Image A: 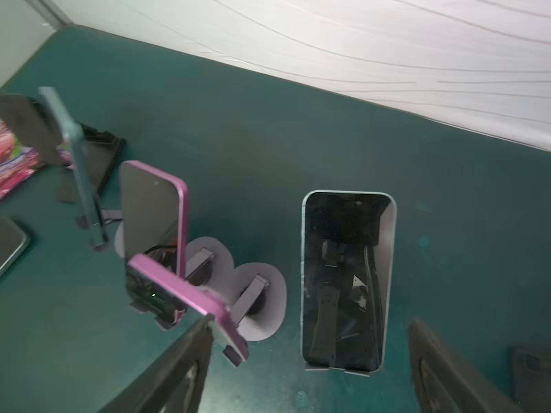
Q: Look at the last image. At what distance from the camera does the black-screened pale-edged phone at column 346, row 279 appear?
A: 18.5 cm.
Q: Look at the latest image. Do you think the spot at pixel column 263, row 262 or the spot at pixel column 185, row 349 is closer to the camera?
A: The spot at pixel column 185, row 349.
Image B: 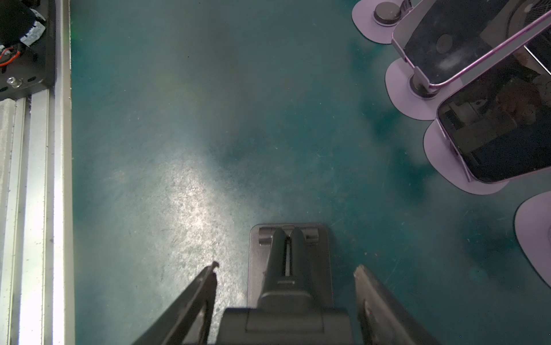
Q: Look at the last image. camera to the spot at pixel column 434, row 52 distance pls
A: 16.1 cm.
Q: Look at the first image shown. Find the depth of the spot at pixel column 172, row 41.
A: 49.0 cm.
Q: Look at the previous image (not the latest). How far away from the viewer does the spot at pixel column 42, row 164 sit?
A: 44.2 cm.
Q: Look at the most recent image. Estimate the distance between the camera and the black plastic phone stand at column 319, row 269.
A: 16.2 cm.
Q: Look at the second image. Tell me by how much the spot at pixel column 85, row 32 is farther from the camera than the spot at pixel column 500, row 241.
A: 11.1 cm.
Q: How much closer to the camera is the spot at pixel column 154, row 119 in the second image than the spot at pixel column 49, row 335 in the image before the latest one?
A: 11.4 cm.
